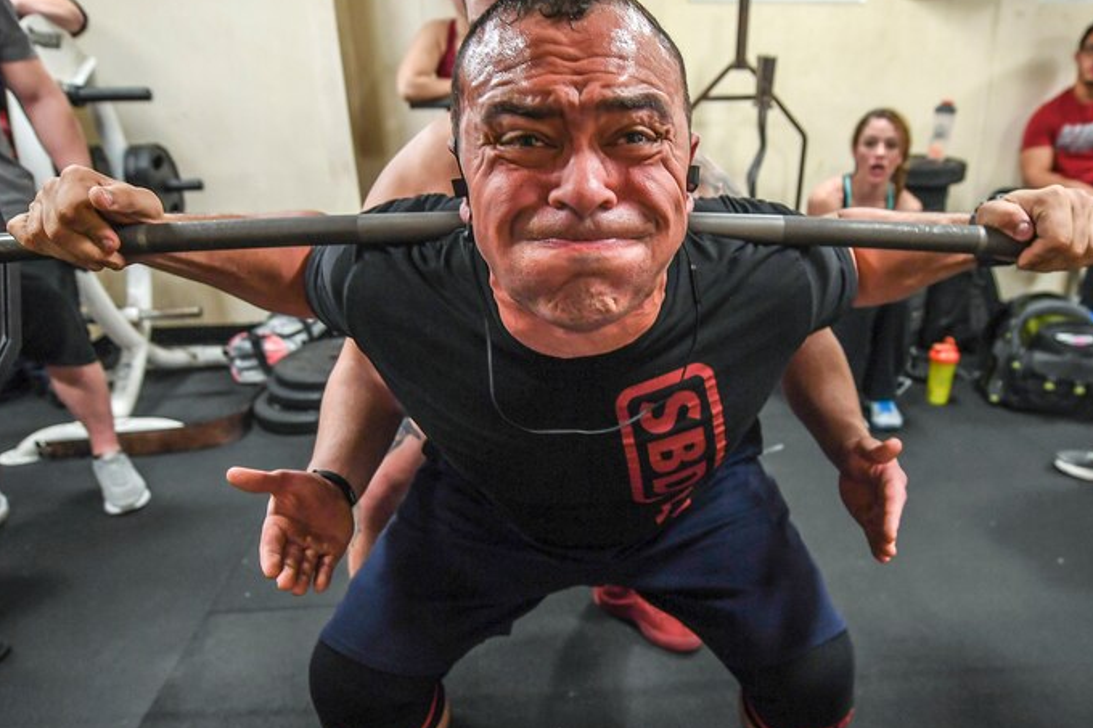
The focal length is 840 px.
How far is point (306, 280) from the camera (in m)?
1.058
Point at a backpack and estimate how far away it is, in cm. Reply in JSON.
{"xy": [1052, 362], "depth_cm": 233.3}
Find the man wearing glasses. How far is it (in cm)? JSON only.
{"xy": [1092, 121], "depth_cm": 270.6}
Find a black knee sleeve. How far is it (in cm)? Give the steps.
Location: (372, 704)
Edges: (309, 682), (434, 727)
Apparent size = √((434 - 309)² + (727 - 682)²) = 133 px
Actual size ≈ 16.4 cm
Depth = focal length · actual size / apparent size = 840 · 16.4 / 133 = 103.6 cm
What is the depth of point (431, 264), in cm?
100.7
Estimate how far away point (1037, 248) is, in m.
0.868
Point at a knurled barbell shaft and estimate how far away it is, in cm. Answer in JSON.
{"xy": [450, 220], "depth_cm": 88.7}
